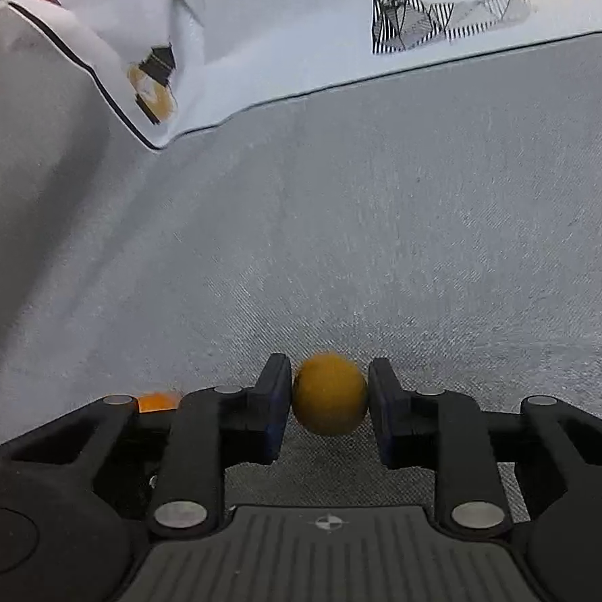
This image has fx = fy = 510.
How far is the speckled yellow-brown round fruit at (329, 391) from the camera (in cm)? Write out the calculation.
Real size: about 2.2 cm
Edges: (329, 353), (329, 435)
Size in the image = 435 - 353 = 82 px
Depth = focal length * real size / size in the image = 510 * 2.2 / 82 = 13.7 cm
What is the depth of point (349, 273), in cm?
22.8
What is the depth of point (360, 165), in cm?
27.1
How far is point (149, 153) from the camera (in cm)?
37.6
